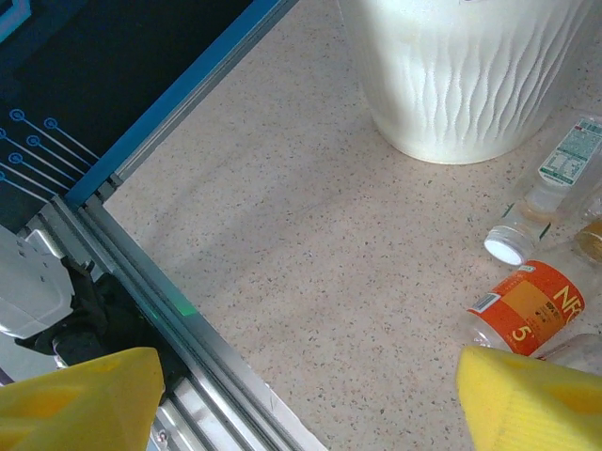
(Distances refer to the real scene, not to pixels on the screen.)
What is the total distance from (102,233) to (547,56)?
0.593 m

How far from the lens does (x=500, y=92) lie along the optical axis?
1.040 ft

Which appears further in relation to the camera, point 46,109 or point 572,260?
point 46,109

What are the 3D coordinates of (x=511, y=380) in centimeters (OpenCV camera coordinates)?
(4.1, 2.9, 7.1)

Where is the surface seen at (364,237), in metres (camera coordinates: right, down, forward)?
(0.072, 0.009, 0.429)

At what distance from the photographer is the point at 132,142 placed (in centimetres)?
64.0

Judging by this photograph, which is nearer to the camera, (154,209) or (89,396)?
(89,396)

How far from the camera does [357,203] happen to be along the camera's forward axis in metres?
0.449

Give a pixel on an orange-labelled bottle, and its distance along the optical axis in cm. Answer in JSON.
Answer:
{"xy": [527, 311], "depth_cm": 29.7}

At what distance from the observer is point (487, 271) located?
1.230 feet

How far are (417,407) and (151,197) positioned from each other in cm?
45.0

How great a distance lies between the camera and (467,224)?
400 millimetres

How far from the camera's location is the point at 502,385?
7.4cm

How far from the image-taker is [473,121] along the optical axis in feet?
1.159

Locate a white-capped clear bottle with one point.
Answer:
(550, 182)

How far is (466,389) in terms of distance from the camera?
0.293 ft

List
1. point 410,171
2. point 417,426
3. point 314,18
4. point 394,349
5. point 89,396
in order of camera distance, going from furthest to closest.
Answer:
point 314,18 → point 410,171 → point 394,349 → point 417,426 → point 89,396

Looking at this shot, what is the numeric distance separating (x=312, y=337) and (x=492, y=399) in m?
0.333

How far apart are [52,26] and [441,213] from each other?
22.44 inches
